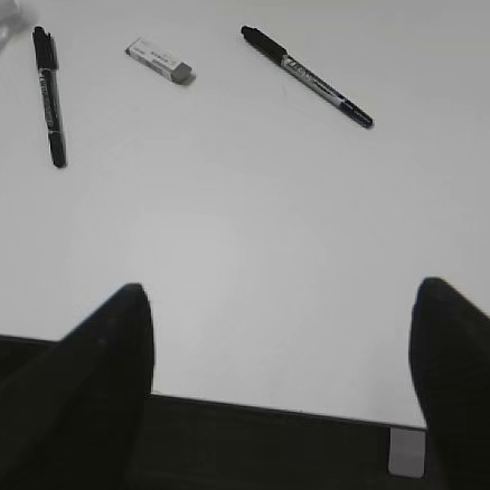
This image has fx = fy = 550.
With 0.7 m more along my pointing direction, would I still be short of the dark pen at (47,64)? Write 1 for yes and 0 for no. 0
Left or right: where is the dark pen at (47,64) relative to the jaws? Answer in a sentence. To bring the tool in line with the dark pen at (47,64), nudge it left.
